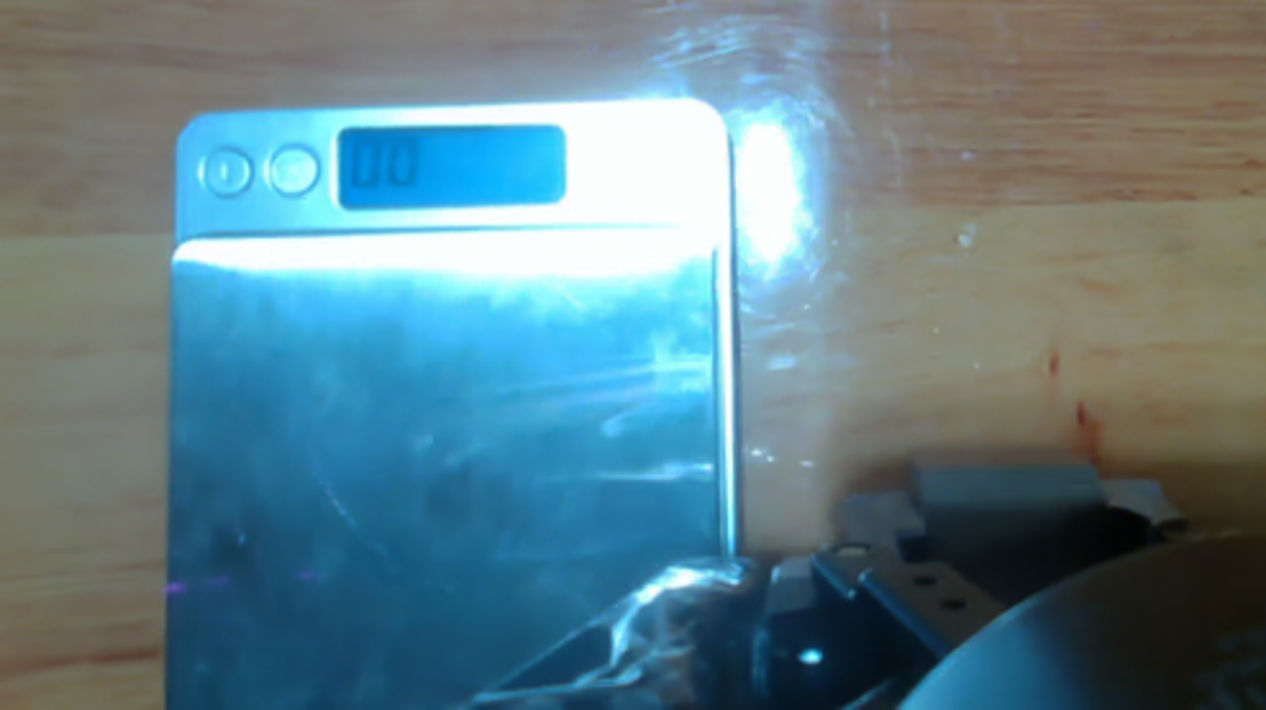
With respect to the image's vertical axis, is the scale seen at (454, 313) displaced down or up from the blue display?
down
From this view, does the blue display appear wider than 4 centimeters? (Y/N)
N
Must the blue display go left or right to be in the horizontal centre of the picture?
right
